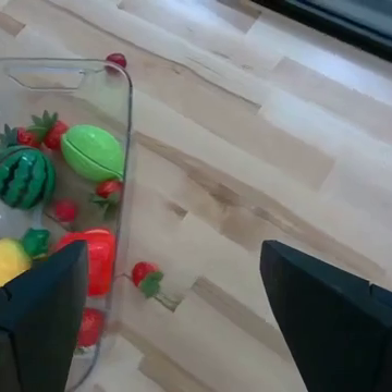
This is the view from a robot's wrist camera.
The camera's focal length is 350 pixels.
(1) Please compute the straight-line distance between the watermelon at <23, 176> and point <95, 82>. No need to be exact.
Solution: approx. 6 in
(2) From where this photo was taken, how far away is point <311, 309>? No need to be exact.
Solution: approx. 3 in
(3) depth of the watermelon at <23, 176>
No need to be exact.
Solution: approx. 12 in
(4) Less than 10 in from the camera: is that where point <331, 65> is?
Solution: no
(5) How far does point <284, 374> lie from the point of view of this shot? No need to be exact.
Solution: approx. 12 in
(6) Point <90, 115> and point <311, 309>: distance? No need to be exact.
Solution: approx. 14 in
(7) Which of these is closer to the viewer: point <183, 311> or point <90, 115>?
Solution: point <183, 311>
